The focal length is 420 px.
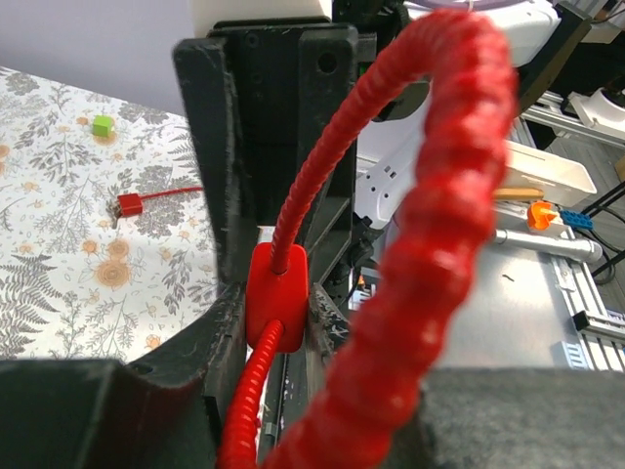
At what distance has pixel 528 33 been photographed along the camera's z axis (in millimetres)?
395

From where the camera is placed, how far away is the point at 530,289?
791 mm

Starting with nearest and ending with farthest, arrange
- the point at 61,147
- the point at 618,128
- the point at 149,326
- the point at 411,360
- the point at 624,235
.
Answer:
the point at 411,360 < the point at 149,326 < the point at 61,147 < the point at 618,128 < the point at 624,235

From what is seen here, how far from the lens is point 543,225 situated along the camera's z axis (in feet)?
2.754

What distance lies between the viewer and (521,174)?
926 mm

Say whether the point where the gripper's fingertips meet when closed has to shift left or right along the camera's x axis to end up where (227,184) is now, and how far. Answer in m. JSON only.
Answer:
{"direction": "left", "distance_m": 0.021}

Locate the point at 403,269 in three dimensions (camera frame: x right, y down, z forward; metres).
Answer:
(0.009, 0.004, 0.045)

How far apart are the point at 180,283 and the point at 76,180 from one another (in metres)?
0.246

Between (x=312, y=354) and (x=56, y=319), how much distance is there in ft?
1.663

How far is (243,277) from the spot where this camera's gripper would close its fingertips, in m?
0.039

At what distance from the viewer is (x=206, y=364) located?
7.6cm

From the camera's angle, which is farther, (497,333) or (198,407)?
(497,333)

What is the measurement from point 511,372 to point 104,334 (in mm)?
558

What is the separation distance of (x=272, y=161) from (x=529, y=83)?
366 mm

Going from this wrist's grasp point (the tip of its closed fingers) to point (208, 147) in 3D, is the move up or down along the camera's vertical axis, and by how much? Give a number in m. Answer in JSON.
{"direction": "up", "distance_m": 0.056}

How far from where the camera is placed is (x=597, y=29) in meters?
0.856

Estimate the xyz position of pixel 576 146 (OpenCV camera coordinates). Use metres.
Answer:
(1.796, -0.603, 2.990)

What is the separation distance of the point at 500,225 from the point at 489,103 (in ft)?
2.961

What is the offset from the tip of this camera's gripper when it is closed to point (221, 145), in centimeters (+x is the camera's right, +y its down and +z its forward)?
(-2.4, -5.6, 1.9)

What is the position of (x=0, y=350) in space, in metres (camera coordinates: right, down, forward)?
(-0.363, 0.135, 0.457)

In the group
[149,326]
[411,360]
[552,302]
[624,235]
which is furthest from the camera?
[624,235]

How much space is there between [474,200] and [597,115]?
147.7cm

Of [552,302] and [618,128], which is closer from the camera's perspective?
[552,302]

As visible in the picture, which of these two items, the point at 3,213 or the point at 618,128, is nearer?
the point at 3,213

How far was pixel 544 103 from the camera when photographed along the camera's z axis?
51.40 inches

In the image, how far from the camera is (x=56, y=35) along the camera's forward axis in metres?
0.724

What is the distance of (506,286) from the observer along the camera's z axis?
775 mm
